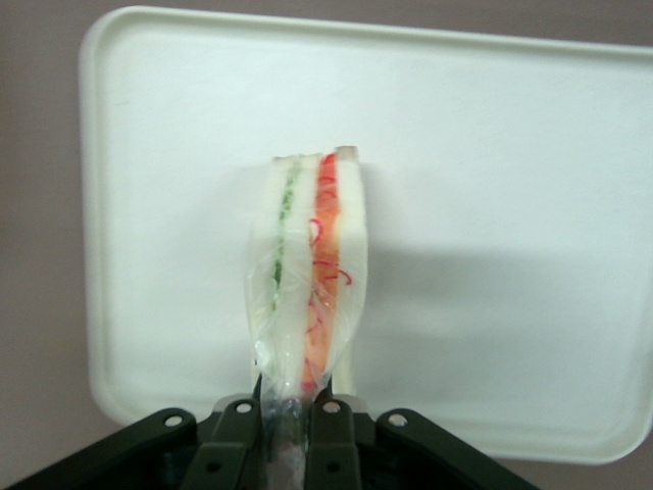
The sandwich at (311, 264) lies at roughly 143 mm from the camera.
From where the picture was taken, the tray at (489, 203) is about 250 mm away.
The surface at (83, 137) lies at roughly 249 mm from the camera.
